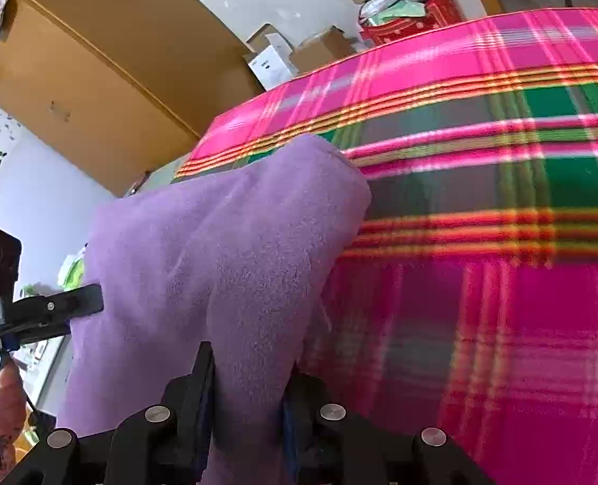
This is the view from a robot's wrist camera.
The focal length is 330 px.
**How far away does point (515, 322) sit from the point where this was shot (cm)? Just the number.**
12.0

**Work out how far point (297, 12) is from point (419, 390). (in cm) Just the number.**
131.5

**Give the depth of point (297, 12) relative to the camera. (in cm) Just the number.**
103.9

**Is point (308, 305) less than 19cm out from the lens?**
Yes

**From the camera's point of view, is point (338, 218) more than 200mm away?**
No

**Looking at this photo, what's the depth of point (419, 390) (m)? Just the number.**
0.129

